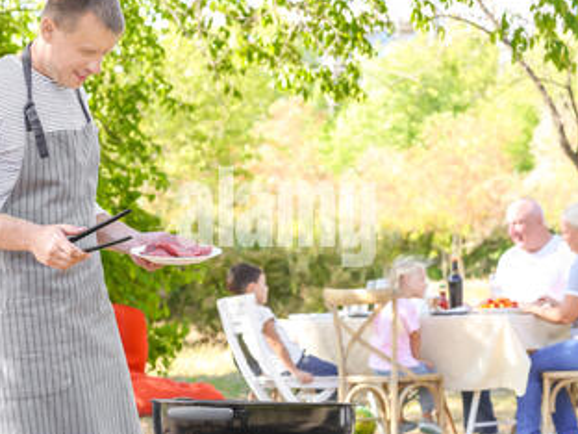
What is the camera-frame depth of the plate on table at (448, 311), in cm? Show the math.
Opposite edges: (429, 314), (471, 310)
Real size across the line of sight ≈ 26.6 cm
Size in pixels = √((471 − 429)² + (314 − 310)²) = 42 px
Focal length ≈ 1130 px
Distance from the camera = focal length × real size / size in pixels = 1130 × 26.6 / 42 = 715.7 cm
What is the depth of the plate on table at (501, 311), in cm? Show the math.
Opposite edges: (475, 311), (526, 311)
Real size across the line of sight ≈ 31.4 cm
Size in pixels = 526 − 475 = 51 px
Distance from the camera = focal length × real size / size in pixels = 1130 × 31.4 / 51 = 695.7 cm
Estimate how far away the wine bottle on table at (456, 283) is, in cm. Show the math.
Opposite edges: (454, 258), (455, 308)
Real size across the line of sight ≈ 34.3 cm
Size in pixels = √((455 − 454)² + (308 − 258)²) = 50 px
Distance from the camera = focal length × real size / size in pixels = 1130 × 34.3 / 50 = 775.2 cm
